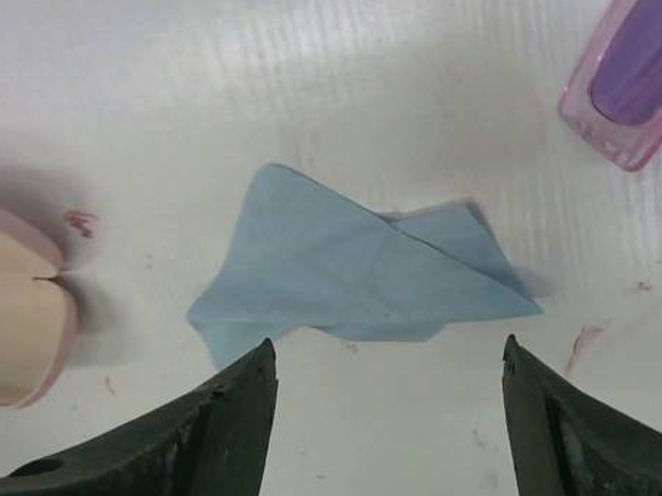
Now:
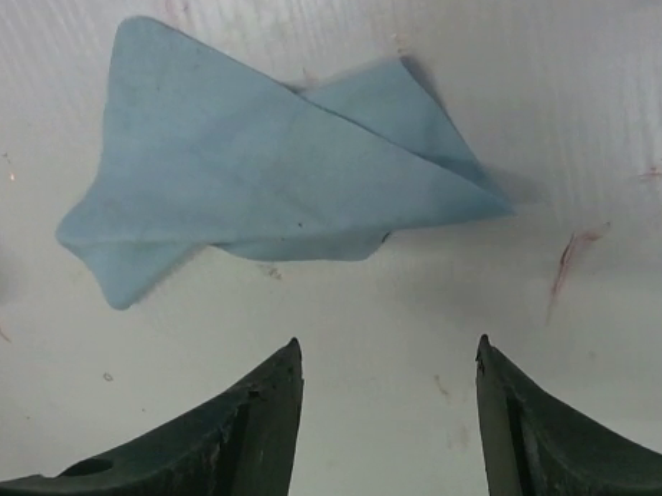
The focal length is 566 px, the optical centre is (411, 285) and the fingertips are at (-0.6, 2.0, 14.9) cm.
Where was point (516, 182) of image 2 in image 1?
[543, 290]
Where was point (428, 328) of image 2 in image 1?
[470, 394]
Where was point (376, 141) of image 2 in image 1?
[444, 258]
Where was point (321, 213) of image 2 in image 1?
[402, 308]
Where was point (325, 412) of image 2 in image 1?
[377, 459]
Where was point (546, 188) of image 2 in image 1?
[564, 294]
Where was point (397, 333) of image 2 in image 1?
[445, 397]
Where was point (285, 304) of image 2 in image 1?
[357, 373]
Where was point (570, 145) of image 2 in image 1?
[582, 266]
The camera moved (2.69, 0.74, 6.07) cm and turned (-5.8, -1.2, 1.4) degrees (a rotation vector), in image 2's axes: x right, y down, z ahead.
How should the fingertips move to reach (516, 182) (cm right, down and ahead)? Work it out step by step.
Match in image 1: (543, 290)
Lens distortion: small
Without the rotation = (543, 290) rotated by (5.8, 1.2, -1.4) degrees = (556, 229)
Disparity in y = 229 - 182 = 47 px
Pixels from centre = 229 - 285 = -56 px
Depth = (focal length * move down - pixels from centre * move ahead) / disparity = (566 * 0.74 - (-56) * 6.07) / 47 = (418.84 - (-339.92)) / 47 = 758.76 / 47 = 16.1 cm
Right of the camera = (x - centre x) * depth / focal length = (516 - 411) * 16.1 / 566 = 3.0 cm
Down from the camera = (y - centre y) * depth / focal length = (182 - 285) * 16.1 / 566 = -2.9 cm
From the fingertips = (right, down, depth) - fingertips = (3.0, -2.9, 16.1) - (-0.6, 2.0, 14.9) = (3.6, -4.9, 1.2) cm
Is that point where the fingertips would close? no
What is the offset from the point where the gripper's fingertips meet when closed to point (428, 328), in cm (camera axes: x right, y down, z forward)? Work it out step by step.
Match in image 1: (470, 394)
Lens distortion: small
Without the rotation = (470, 394) rotated by (5.8, 1.2, -1.4) degrees = (483, 334)
Disparity in x = 483 - 428 = 55 px
Pixels from centre = 483 - 411 = 72 px
Depth = (focal length * move right - pixels from centre * move ahead) / disparity = (566 * 2.69 - 72 * 6.07) / 55 = (1522.54 - 437.04) / 55 = 1085.5 / 55 = 19.7 cm
Right of the camera = (x - centre x) * depth / focal length = (428 - 411) * 19.7 / 566 = 0.6 cm
Down from the camera = (y - centre y) * depth / focal length = (328 - 285) * 19.7 / 566 = 1.5 cm
From the fingertips = (right, down, depth) - fingertips = (0.6, 1.5, 19.7) - (-0.6, 2.0, 14.9) = (1.2, -0.5, 4.8) cm
Is that point where the fingertips would close? no
